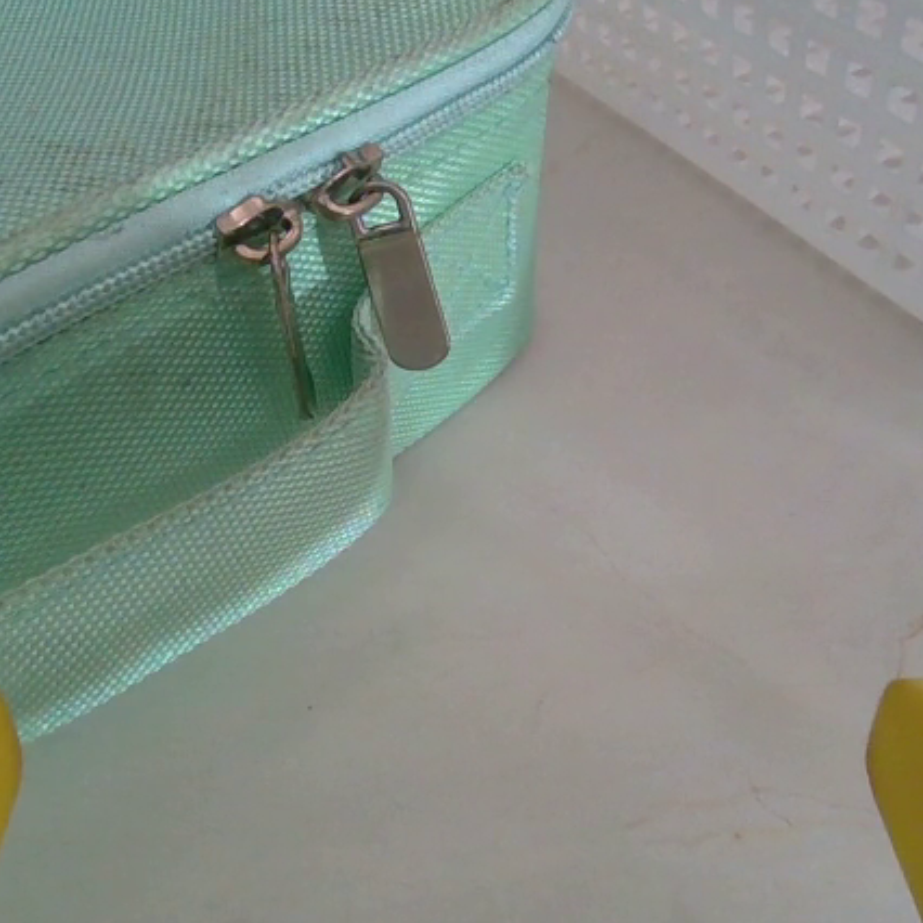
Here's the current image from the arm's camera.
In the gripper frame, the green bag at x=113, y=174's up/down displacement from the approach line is 5 cm up.
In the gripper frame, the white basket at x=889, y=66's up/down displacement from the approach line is 6 cm up.
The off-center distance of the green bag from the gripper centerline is 4 cm to the left.
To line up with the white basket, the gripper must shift right.
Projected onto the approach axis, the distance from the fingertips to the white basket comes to 11 cm.
